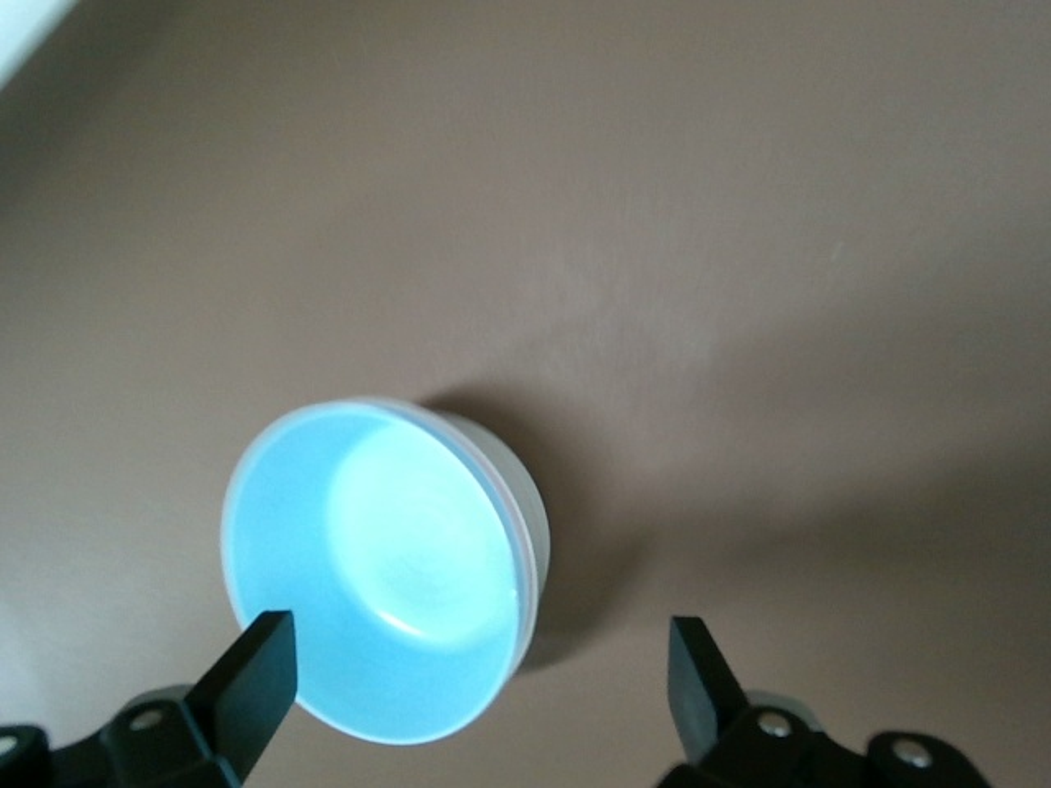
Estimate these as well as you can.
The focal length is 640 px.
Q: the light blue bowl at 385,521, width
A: I'd estimate 0.118 m.
